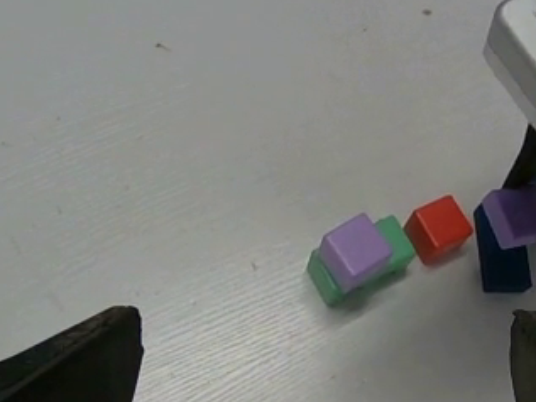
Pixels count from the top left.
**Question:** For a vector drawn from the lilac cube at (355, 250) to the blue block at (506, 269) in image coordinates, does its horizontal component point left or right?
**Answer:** Right

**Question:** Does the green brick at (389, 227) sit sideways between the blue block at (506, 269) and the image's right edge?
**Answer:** No

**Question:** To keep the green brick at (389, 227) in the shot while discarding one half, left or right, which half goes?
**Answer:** Left

